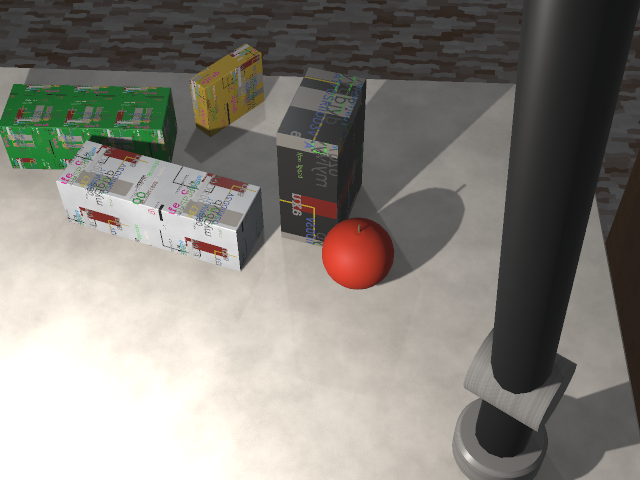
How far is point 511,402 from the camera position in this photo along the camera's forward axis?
0.74 m

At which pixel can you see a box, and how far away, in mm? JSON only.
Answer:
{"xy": [227, 89], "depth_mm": 1110}

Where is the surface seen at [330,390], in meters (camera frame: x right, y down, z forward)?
(0.010, 0.147, 0.913)

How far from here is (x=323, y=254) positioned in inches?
38.05

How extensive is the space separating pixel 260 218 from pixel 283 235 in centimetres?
3.2

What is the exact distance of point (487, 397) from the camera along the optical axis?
76.0 centimetres

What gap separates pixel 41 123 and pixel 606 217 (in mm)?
1359

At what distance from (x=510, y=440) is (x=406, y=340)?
0.586ft

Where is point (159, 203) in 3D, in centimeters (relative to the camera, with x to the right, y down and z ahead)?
(-16.8, -3.8, 97.9)

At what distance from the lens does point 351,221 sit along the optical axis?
0.96 metres

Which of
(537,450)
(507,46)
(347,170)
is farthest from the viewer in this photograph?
(507,46)

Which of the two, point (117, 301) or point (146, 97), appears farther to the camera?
point (146, 97)

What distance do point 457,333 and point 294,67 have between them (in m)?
1.51

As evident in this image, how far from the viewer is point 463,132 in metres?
1.14

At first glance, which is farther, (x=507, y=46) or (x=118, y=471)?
(x=507, y=46)

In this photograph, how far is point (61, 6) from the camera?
252.0 cm

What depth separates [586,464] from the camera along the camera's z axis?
862 millimetres

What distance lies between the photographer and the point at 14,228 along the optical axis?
3.432 feet
